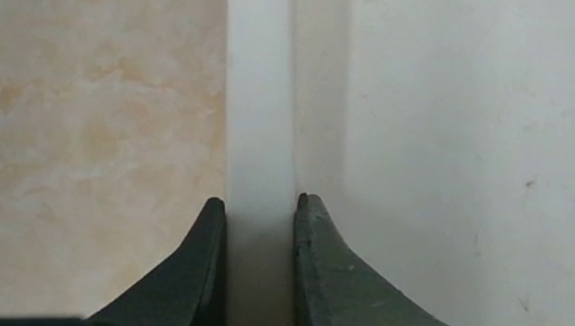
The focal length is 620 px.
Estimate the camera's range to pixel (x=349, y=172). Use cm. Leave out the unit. 16.7
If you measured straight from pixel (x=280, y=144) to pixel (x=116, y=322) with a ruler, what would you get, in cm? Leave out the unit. 6.6
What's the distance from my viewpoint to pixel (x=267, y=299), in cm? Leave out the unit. 12.6
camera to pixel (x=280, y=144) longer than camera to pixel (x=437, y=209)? nope
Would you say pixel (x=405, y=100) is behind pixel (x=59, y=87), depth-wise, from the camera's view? nope
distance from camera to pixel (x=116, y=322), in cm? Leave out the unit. 7.7
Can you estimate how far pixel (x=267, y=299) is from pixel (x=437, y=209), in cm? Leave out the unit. 6.0
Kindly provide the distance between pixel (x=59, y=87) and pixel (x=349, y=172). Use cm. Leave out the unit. 31.4
